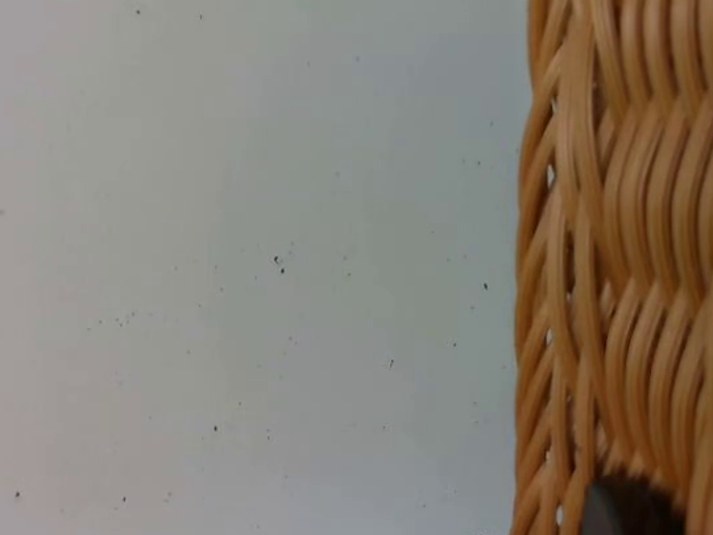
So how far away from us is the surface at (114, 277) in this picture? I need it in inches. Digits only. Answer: 10
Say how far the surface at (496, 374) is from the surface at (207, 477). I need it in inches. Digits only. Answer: 5
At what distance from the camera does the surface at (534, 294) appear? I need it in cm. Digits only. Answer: 12
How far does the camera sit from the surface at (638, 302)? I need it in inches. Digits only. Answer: 4
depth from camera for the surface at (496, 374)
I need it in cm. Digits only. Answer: 33
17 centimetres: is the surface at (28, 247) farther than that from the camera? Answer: yes
